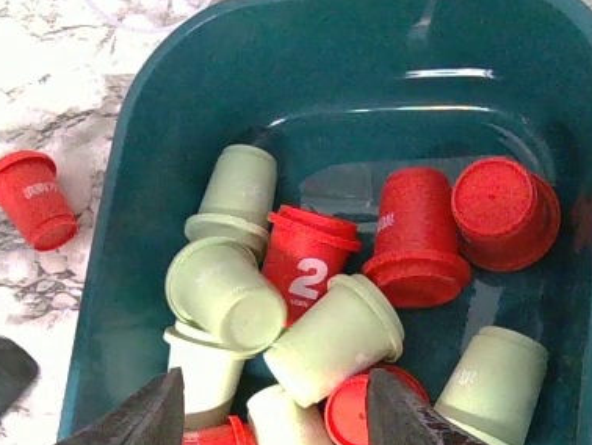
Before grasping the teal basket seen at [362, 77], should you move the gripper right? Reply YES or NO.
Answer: YES
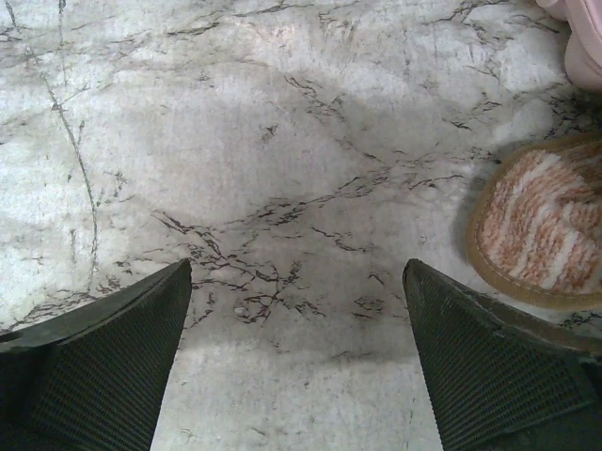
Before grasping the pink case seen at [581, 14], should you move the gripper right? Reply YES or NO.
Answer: YES
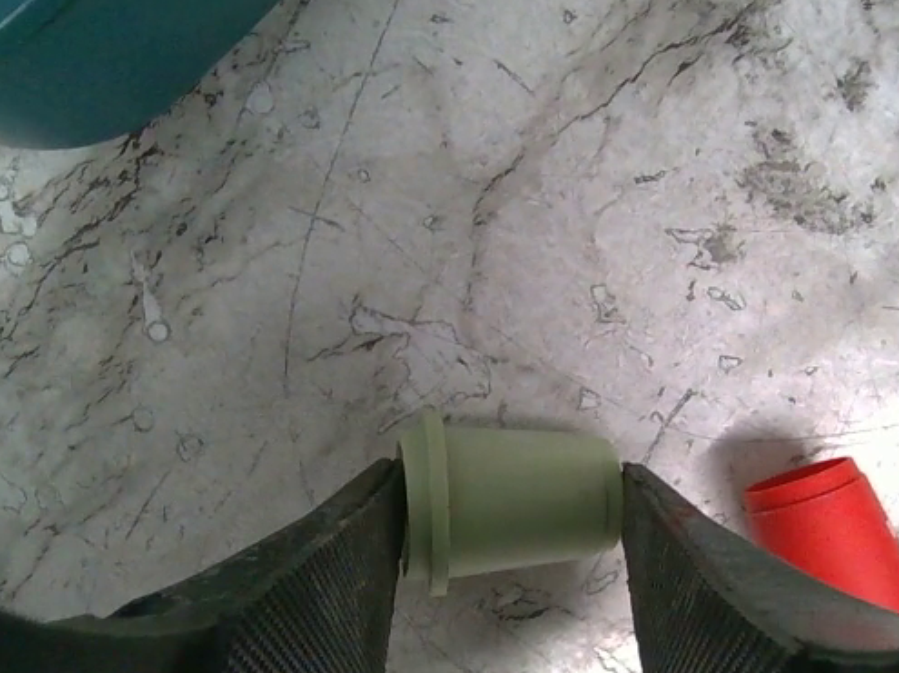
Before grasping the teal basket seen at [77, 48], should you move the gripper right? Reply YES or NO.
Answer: NO
